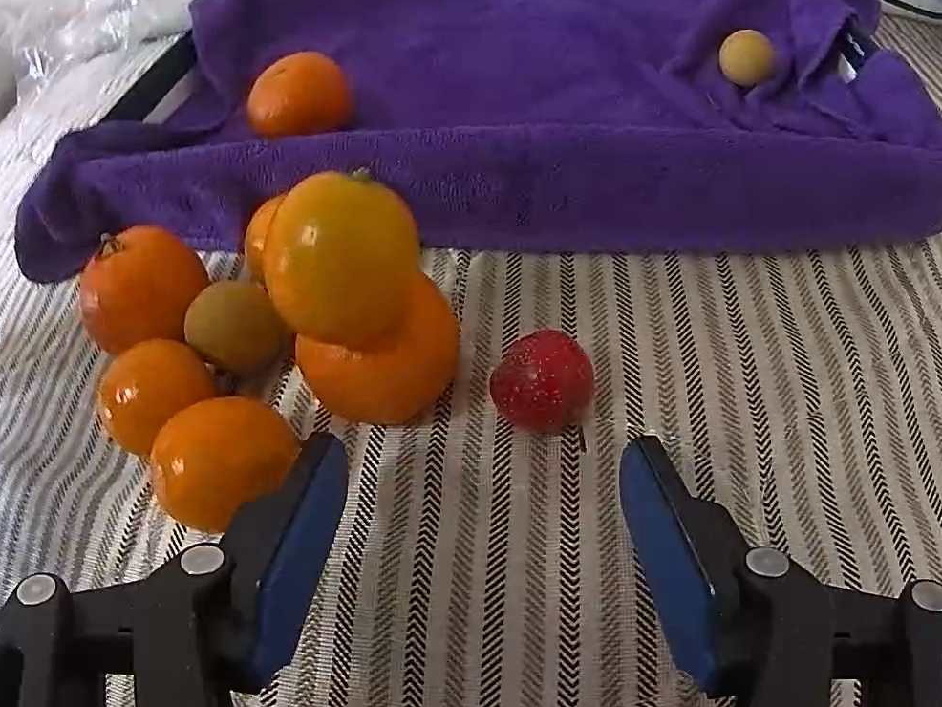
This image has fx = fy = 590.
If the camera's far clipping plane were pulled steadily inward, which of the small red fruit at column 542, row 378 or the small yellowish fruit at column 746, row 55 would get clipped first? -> The small yellowish fruit.
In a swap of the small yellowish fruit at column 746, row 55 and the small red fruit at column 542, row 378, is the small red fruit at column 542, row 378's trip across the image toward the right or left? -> Right.
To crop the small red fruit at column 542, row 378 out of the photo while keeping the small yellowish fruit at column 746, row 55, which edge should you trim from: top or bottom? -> Bottom.
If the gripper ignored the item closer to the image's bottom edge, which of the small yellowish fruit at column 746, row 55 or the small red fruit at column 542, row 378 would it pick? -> The small yellowish fruit.
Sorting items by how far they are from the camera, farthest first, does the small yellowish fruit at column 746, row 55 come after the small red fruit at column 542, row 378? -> No.
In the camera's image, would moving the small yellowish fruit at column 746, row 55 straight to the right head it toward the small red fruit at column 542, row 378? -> No.
